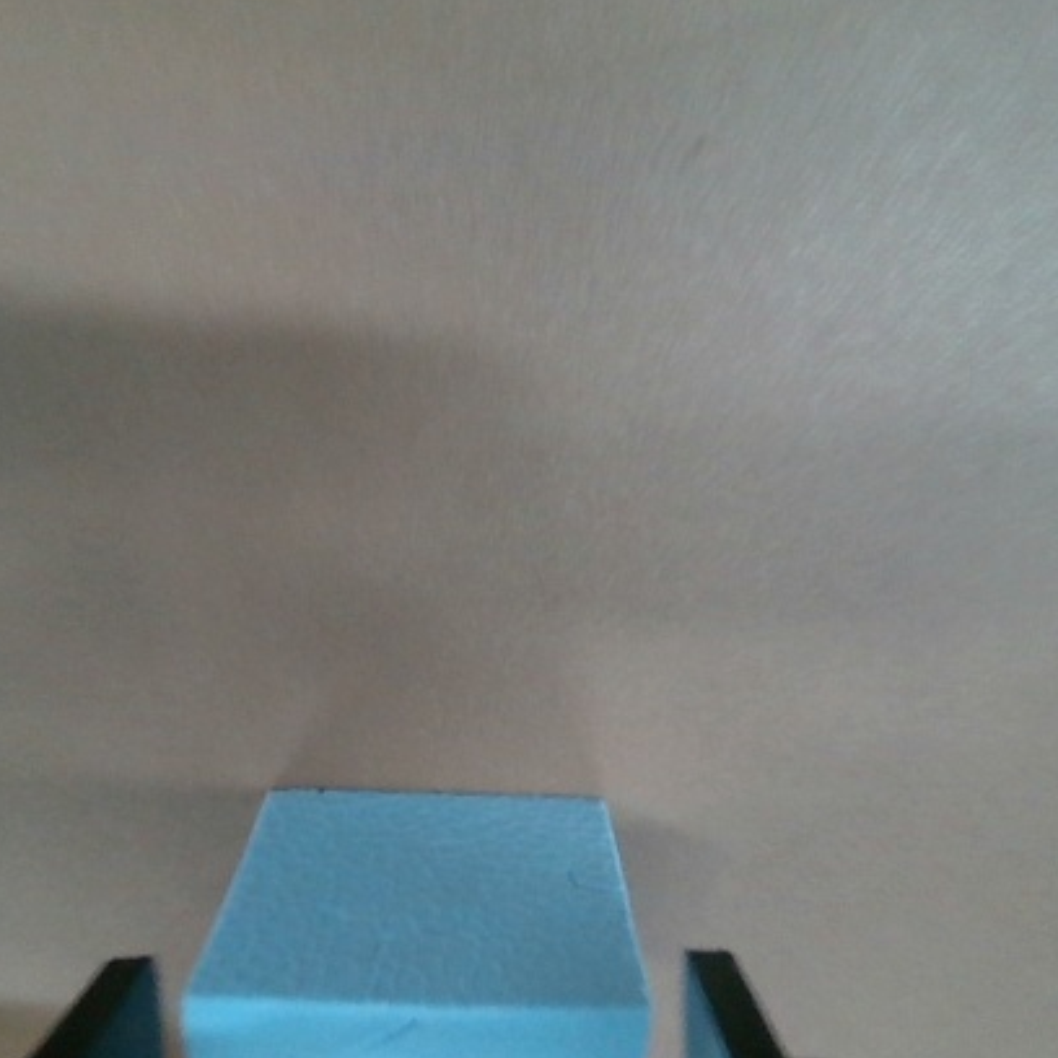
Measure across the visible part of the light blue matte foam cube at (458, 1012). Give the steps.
Actual size: about 5.7 cm
Edges: (185, 1012), (646, 1012)
Size in the image = 646 - 185 = 461 px
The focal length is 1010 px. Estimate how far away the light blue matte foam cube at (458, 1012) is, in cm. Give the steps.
Distance from the camera = focal length * actual size / size in the image = 1010 * 5.7 / 461 = 12.5 cm
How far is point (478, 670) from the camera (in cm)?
17.3
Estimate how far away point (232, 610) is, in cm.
17.0
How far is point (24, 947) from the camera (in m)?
0.189
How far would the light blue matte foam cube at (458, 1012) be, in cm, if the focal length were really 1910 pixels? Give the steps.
Distance from the camera = focal length * actual size / size in the image = 1910 * 5.7 / 461 = 23.6 cm
